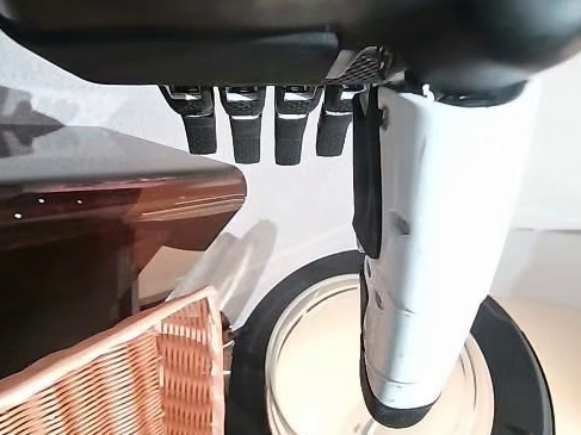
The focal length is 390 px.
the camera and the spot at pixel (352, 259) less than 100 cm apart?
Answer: Yes
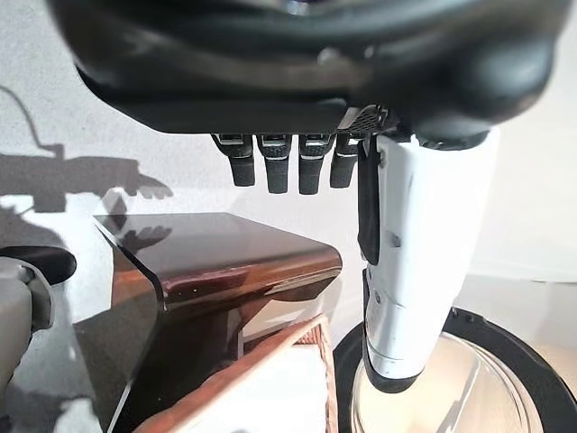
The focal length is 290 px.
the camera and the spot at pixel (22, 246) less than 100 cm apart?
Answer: Yes
